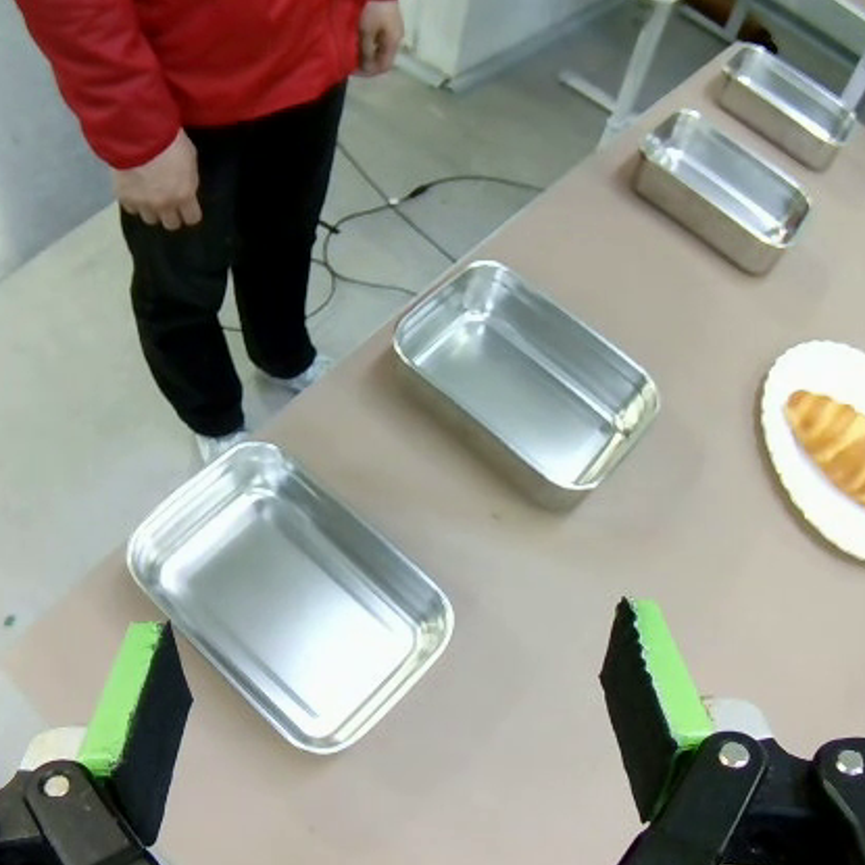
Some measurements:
Query: I'm wondering how far the croissant near (845, 442) is from the round white plate near (834, 369). (Unit: centimeters) Return JSON.
Result: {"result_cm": 10.8}
Query: What's the distance to the croissant near (845, 442) from the camera position in centimeters? Return JSON.
Result: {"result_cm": 53.2}
Query: At what distance from the camera does the container near (538, 390) appear in centimeters? Return JSON.
Result: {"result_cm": 58.4}
Query: How much length does the container near (538, 390) have in centimeters? Return JSON.
Result: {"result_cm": 19.0}
